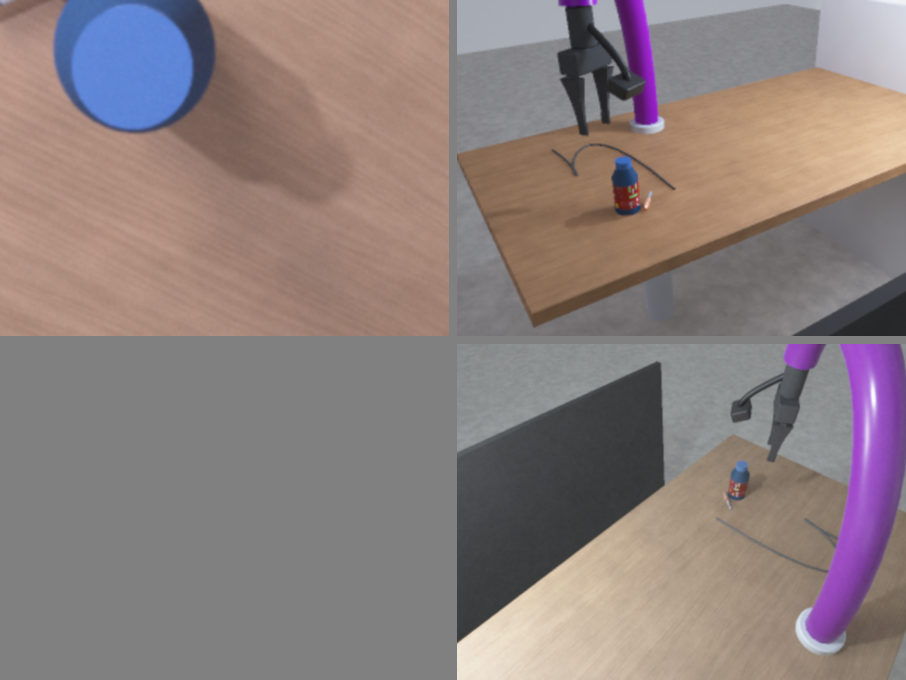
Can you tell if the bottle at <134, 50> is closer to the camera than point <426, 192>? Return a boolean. True
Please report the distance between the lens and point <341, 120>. About 258 millimetres.
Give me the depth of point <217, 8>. About 234 millimetres.
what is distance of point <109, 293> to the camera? About 270 millimetres.
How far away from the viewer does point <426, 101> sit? About 261 millimetres.
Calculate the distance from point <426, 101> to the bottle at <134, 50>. About 174 millimetres.
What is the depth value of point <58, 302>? About 268 millimetres.
